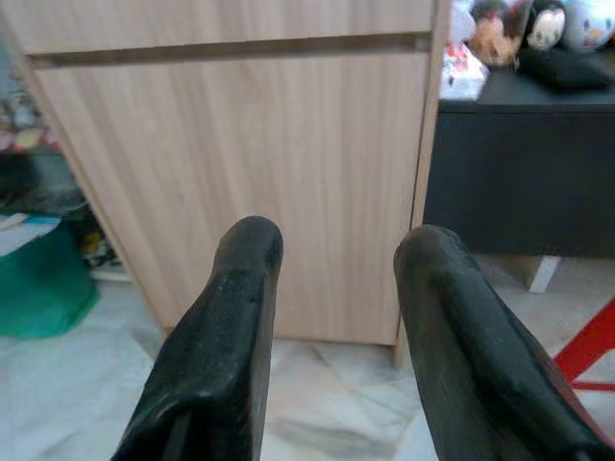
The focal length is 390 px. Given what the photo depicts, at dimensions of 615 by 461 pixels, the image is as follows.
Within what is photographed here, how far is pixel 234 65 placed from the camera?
1.637 ft

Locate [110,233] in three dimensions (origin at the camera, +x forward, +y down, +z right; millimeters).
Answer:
(733, 13, -375)

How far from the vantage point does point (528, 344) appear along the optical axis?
2.39 inches

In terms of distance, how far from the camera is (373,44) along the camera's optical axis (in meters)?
0.462

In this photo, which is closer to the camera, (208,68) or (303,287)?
(208,68)

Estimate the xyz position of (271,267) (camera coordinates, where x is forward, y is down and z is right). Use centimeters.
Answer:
(8.7, 0.9, -0.8)

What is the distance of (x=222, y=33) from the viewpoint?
475 mm

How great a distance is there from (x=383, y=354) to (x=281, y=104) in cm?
65.1

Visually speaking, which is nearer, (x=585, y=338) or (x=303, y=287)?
(x=585, y=338)

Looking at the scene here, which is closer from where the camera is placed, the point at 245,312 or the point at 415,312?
the point at 245,312

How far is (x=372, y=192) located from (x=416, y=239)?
1.675 feet

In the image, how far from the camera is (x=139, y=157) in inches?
24.26

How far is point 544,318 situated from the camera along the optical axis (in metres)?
0.969

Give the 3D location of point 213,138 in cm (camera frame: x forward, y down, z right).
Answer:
(57.5, -13.0, -14.1)

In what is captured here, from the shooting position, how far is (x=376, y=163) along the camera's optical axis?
566 mm

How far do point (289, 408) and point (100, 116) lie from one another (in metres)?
0.670

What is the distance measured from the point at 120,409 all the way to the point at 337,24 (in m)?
0.884

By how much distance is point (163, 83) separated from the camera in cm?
52.8

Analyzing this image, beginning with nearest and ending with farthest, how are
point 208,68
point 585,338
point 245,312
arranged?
1. point 245,312
2. point 208,68
3. point 585,338

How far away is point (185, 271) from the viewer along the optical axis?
2.565 feet

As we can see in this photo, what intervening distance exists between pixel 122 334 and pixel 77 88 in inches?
26.82

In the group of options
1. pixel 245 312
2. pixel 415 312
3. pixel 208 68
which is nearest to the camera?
pixel 245 312

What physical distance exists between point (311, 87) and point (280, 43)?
6.5cm
